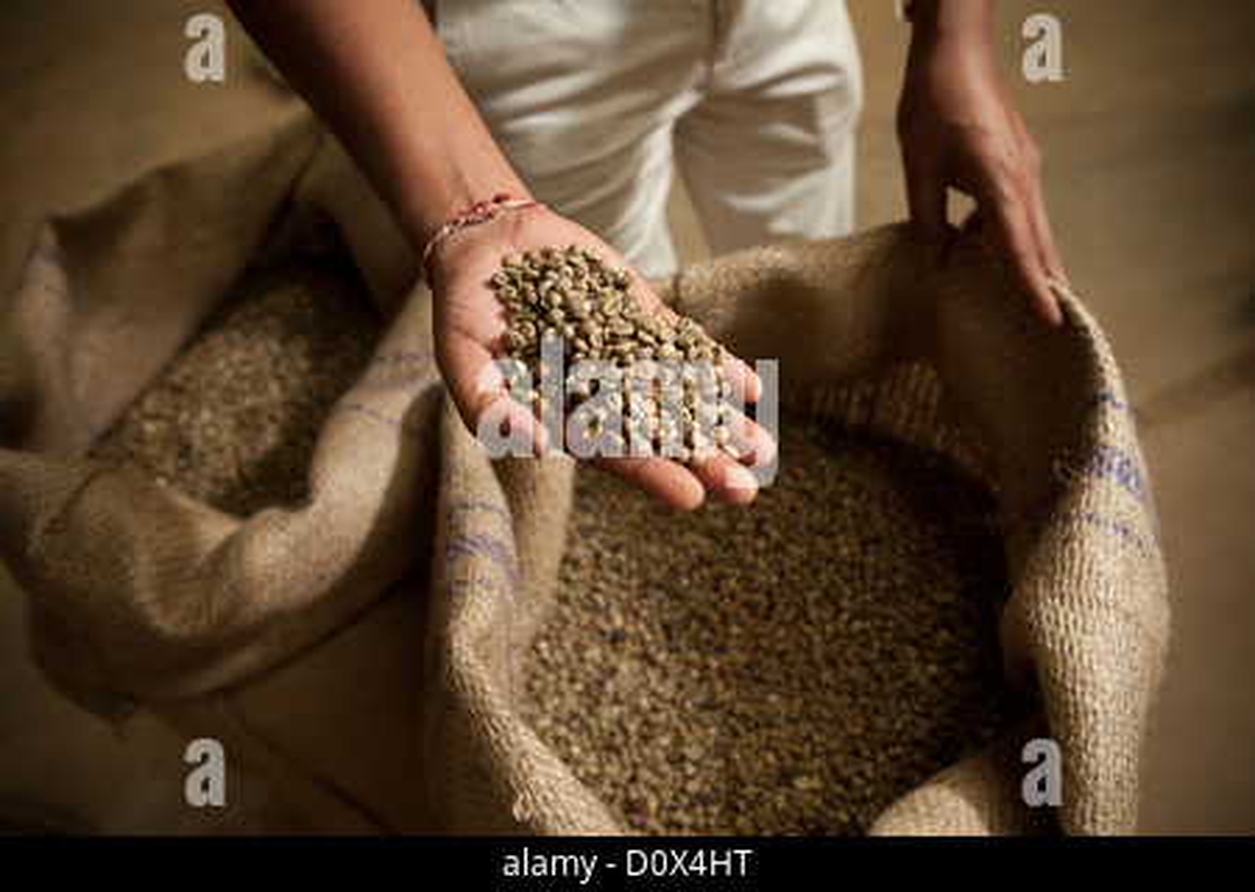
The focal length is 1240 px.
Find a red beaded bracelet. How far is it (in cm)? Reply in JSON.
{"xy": [475, 218], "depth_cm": 61.5}
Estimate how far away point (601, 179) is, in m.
0.728
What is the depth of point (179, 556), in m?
0.644
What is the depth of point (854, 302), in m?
0.703
